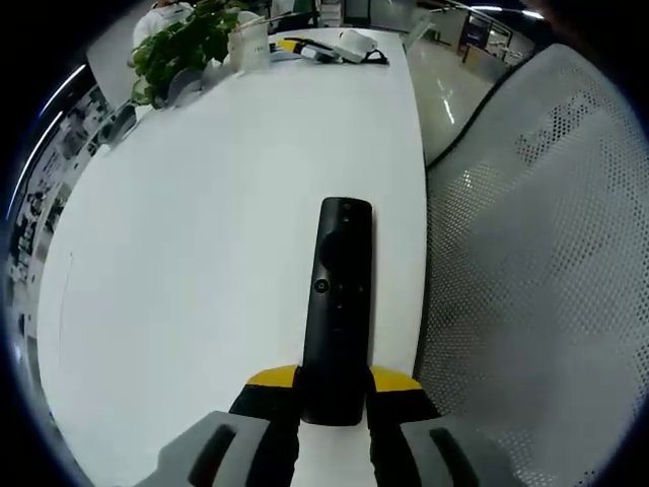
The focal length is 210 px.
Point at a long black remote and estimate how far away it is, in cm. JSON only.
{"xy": [335, 370], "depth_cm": 10.3}
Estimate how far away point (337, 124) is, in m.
0.21
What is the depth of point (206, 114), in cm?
24.8
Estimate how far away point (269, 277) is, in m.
0.14
